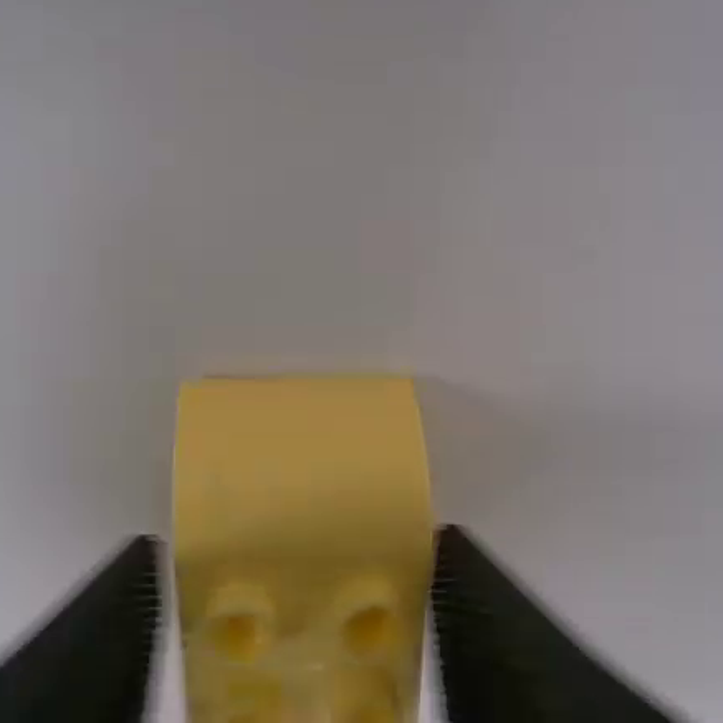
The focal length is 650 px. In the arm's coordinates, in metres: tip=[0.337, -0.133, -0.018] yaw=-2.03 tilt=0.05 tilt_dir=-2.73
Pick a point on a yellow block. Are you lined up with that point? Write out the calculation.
Yellow block: at (301, 465)
Where the gripper would land: (298, 566)
Offset right in the picture ≈ 0.001 m
Offset up in the picture ≈ 0.024 m
Picture right, in the arm's axes = (cos(yaw), sin(yaw)) = (cos(-2.03), sin(-2.03)) = (-0.443, -0.896)
Picture up, in the arm's axes = (-sin(yaw), cos(yaw)) = (0.896, -0.443)
Move = offset right × picture right + offset up × picture up = 0.001 × (-0.443, -0.896) + 0.024 × (0.896, -0.443) = (0.021, -0.012) m
Goal = tip + move = (0.337, -0.133) + (0.021, -0.012) = (0.358, -0.145) m
Distance to move = √(0.021² + (-0.012)²) = 0.024 m
Lined up (within 0.02 m)? 0.024 ≥ 0.02, so no
